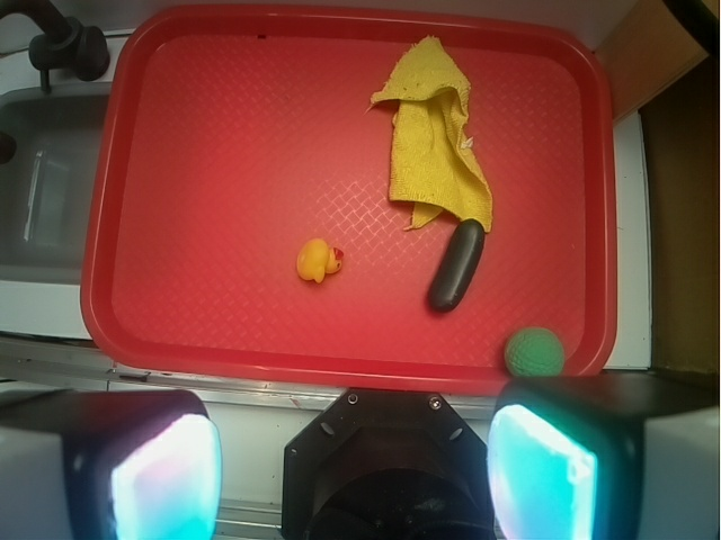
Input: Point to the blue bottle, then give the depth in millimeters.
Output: I'd need a view that shows the blue bottle, and this one doesn't.
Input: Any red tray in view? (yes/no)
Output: yes
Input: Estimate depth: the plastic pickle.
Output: 270 mm
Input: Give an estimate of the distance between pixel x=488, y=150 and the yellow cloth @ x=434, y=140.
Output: 46 mm
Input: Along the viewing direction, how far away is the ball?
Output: 258 mm
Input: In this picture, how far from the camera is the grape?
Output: No grape in view, so I can't say.
